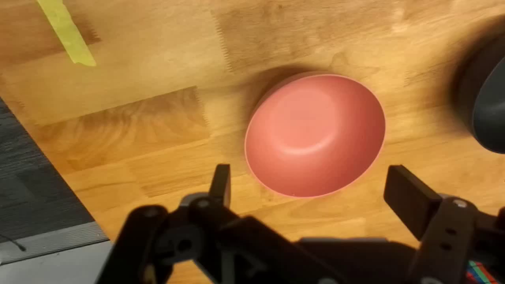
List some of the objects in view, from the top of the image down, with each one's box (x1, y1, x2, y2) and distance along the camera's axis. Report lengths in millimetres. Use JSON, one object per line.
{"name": "yellow tape strip", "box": [37, 0, 96, 66], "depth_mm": 313}
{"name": "black bowl", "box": [455, 37, 505, 153], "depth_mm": 404}
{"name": "pink bowl", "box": [245, 74, 385, 197], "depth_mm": 414}

